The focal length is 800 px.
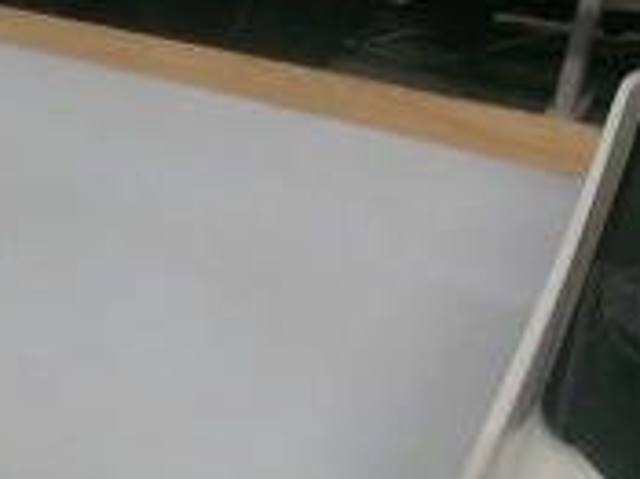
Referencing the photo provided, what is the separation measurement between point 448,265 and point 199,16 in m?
1.420

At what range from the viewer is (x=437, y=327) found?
32.1 centimetres

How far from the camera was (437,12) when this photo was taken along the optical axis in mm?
1935

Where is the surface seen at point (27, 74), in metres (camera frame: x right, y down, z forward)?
(-0.190, -0.108, 0.495)

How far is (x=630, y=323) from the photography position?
0.090m

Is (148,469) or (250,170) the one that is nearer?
(148,469)

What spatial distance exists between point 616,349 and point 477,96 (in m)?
1.846

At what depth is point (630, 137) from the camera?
276mm

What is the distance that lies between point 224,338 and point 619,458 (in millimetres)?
229

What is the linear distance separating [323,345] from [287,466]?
60 millimetres

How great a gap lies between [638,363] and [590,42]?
170.8 cm

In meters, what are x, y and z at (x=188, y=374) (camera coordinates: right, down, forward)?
(-0.049, 0.050, 0.290)

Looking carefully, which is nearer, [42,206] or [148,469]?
[148,469]

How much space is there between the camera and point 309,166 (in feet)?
1.363

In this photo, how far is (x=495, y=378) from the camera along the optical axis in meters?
0.301

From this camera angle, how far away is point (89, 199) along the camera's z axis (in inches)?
15.00

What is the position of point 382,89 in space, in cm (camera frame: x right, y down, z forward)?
(3.7, -9.7, 53.9)

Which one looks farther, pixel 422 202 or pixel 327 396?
pixel 422 202

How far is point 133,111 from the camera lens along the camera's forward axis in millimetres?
459

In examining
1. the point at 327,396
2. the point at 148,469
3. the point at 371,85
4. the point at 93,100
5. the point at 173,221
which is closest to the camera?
the point at 148,469

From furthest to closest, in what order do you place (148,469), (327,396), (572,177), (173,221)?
(572,177)
(173,221)
(327,396)
(148,469)

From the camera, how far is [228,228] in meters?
0.368

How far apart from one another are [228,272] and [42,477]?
0.408 ft
